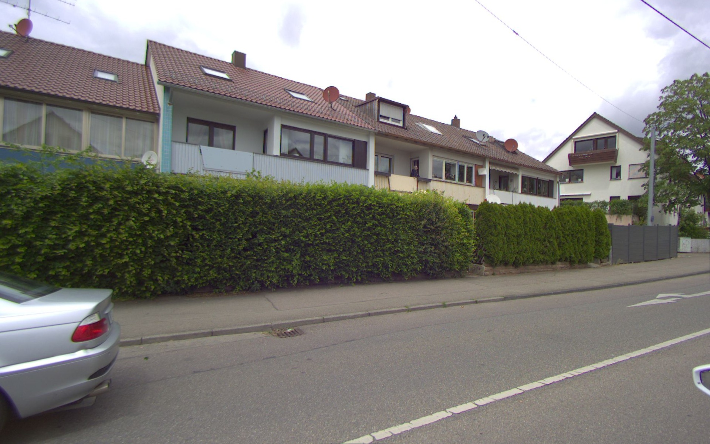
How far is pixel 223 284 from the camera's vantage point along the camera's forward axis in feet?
29.8

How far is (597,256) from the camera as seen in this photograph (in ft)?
55.0

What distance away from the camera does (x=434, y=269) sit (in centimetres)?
1186

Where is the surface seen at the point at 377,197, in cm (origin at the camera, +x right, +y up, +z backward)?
(55, 76, -1048)

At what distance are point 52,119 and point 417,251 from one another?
13.1 m

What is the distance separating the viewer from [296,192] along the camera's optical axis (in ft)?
31.1

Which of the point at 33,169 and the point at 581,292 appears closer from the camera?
the point at 33,169

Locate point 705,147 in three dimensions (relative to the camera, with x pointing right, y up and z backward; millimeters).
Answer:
(24118, 5153, -25234)

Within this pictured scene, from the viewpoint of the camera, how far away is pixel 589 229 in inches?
633

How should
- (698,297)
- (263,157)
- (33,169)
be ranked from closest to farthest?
(33,169)
(698,297)
(263,157)

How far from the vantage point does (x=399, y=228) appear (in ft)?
35.4

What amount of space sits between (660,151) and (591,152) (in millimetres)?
6953

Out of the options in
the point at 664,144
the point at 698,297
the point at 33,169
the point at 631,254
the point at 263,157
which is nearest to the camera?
the point at 33,169

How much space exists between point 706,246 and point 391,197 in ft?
97.7

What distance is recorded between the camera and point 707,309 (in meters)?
7.36

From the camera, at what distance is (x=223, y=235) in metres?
8.67

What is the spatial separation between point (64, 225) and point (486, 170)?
21.5 metres

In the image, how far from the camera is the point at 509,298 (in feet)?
28.9

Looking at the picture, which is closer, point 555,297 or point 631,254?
point 555,297

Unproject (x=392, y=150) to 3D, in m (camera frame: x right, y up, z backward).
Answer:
(2.04, 4.15, -21.03)

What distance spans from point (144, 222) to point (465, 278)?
8.63 metres

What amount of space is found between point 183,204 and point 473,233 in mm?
8908

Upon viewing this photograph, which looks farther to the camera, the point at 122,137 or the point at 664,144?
the point at 664,144
